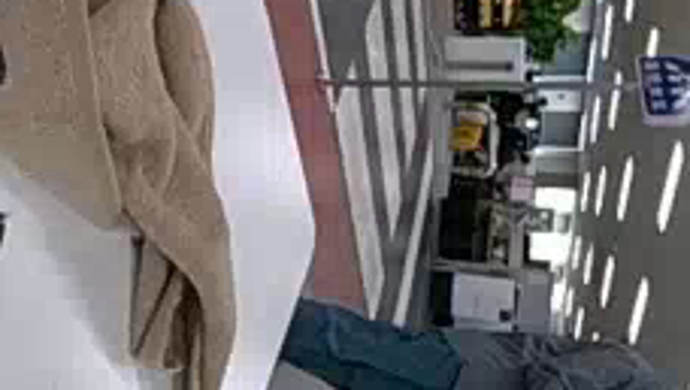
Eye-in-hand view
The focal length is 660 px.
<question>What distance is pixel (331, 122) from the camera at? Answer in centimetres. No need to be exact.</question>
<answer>395 centimetres</answer>
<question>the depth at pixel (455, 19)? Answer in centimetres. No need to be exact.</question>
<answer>919 centimetres</answer>
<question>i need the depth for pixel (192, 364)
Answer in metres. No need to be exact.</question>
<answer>0.47 metres</answer>
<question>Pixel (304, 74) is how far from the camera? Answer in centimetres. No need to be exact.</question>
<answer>338 centimetres</answer>
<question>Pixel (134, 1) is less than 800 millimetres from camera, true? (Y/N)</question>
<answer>Y</answer>
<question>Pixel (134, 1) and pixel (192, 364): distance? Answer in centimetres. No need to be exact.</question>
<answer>27 centimetres</answer>
